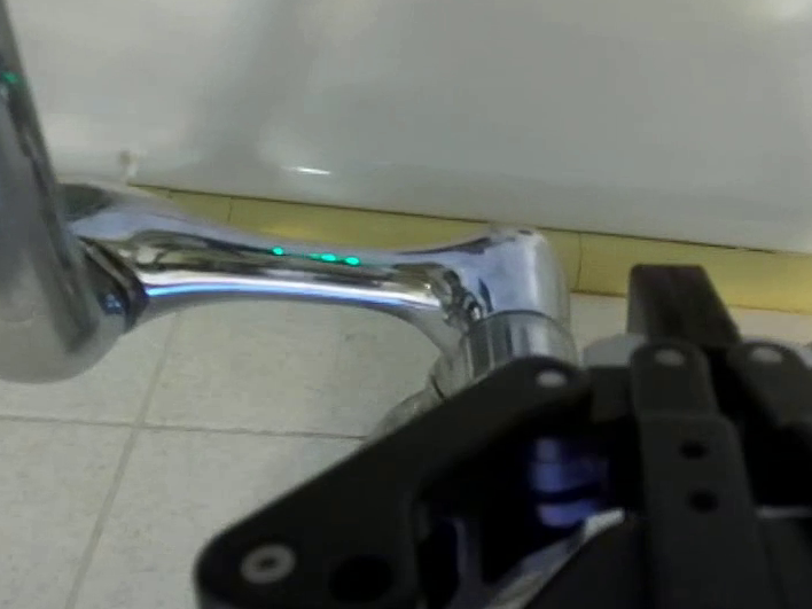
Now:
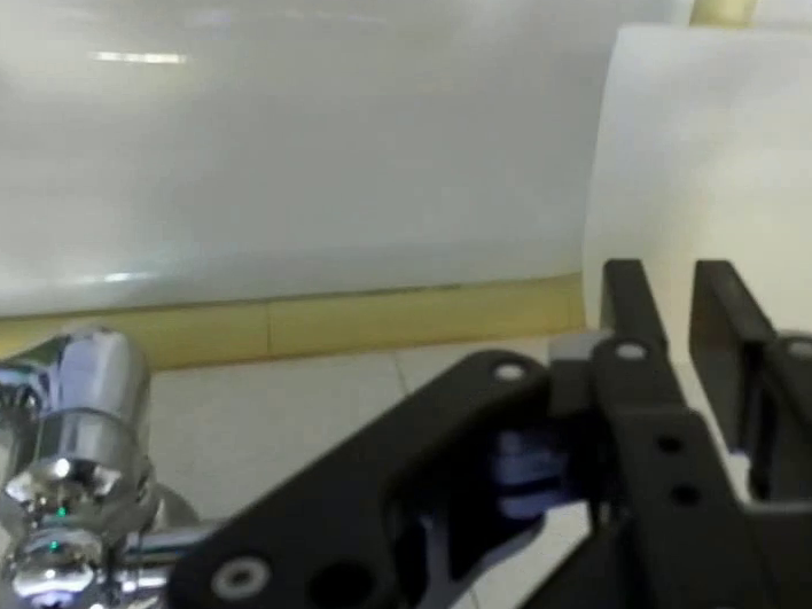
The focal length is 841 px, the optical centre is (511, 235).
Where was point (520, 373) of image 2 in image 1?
on the gripper
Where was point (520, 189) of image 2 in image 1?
out of view
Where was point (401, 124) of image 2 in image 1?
[744, 70]
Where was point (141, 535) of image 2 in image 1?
hidden
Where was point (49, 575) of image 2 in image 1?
hidden
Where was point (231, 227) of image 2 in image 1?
[548, 152]
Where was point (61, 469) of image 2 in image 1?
hidden
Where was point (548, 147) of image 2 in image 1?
out of view
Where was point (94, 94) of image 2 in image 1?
out of view
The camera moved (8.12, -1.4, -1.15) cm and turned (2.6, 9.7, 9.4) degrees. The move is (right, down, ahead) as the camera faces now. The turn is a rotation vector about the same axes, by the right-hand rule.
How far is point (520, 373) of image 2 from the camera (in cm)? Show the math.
In image 1: it moves with the camera, so can't triangulate
Estimated depth ≈ 12.4 cm
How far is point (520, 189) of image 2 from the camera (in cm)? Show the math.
In image 1: out of view, so can't triangulate
Estimated depth ≈ 44.8 cm
